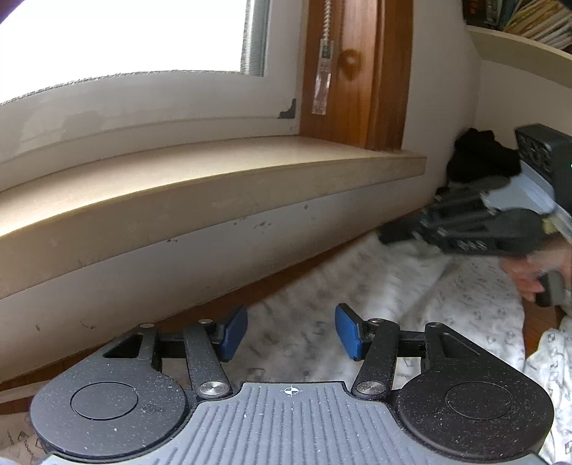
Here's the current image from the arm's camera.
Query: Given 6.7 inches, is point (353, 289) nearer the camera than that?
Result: no
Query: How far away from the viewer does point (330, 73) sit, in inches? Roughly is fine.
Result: 10 inches
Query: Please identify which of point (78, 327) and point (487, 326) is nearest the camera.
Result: point (78, 327)
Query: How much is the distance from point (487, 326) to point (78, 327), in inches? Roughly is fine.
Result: 13 inches
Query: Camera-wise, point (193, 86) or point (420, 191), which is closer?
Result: point (193, 86)
